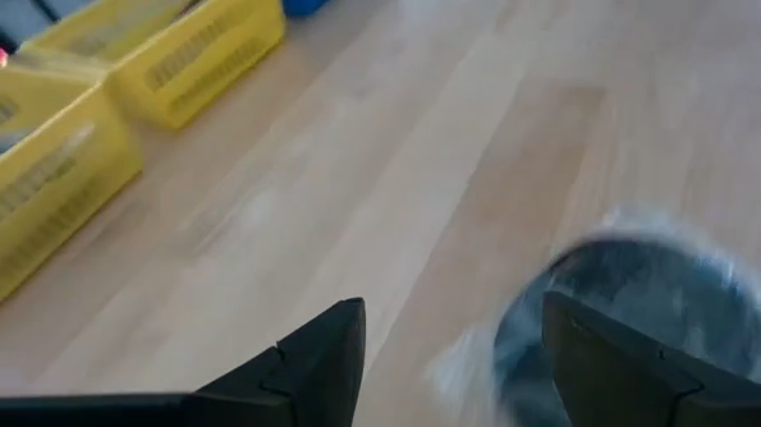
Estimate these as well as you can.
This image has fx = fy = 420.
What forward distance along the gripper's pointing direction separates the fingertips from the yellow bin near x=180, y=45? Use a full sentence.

Only counting the approach direction, the yellow bin near x=180, y=45 is forward of the fingertip plane by 18.5 cm.

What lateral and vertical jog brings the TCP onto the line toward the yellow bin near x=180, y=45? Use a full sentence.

In the plane normal to the approach direction, the tool must move to align with the yellow bin near x=180, y=45 by 15.5 cm left and 8.0 cm up.

